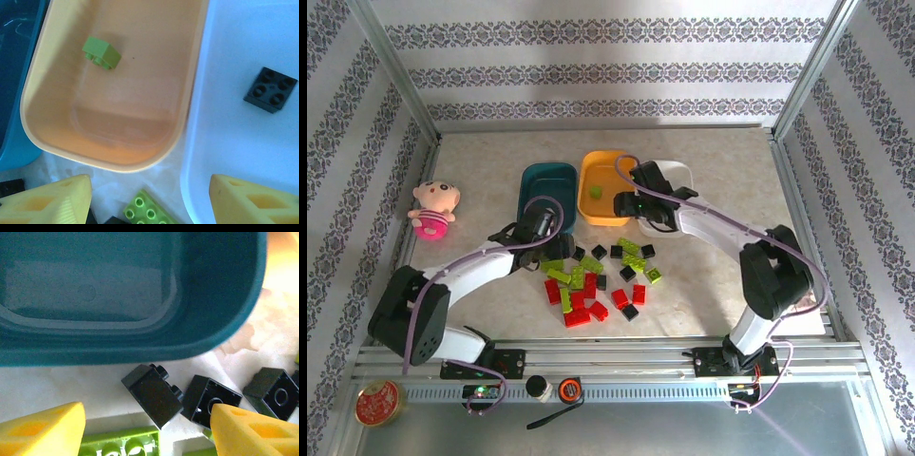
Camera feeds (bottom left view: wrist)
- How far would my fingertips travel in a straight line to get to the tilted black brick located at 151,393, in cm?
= 1.3
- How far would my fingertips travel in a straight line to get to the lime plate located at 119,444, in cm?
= 4.4
